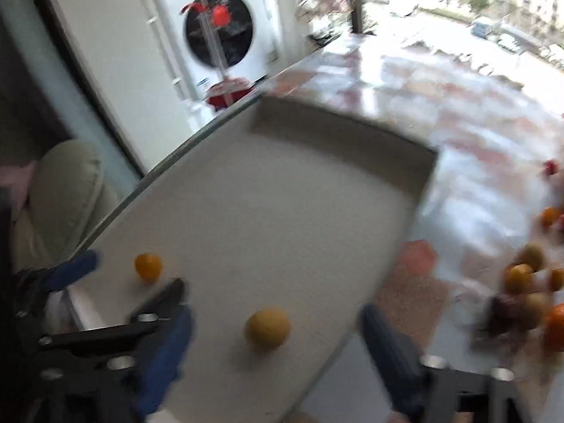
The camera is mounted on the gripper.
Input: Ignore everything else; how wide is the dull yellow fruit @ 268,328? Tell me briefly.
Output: About 2.7 cm.
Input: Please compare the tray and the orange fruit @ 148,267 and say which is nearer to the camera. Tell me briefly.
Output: The orange fruit, by the look of it.
